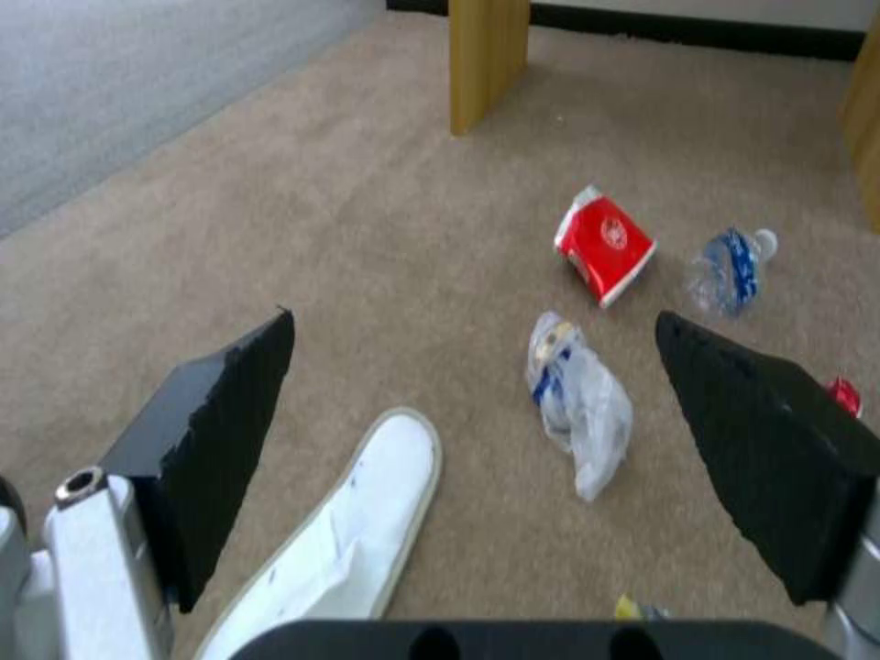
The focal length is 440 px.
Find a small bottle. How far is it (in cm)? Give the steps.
Pixel: (729, 269)
Endpoints: (698, 254), (760, 281)
Size in pixels = sqrt((760 - 698)^2 + (281 - 254)^2) = 68 px
True size ≈ 8.5 cm
Distance from the camera = focal length * true size / size in pixels = 440 * 8.5 / 68 = 55.0 cm
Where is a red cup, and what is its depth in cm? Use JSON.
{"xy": [604, 242], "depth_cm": 55.3}
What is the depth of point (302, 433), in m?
0.460
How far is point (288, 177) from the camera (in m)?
0.802
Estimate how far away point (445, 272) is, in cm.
60.9
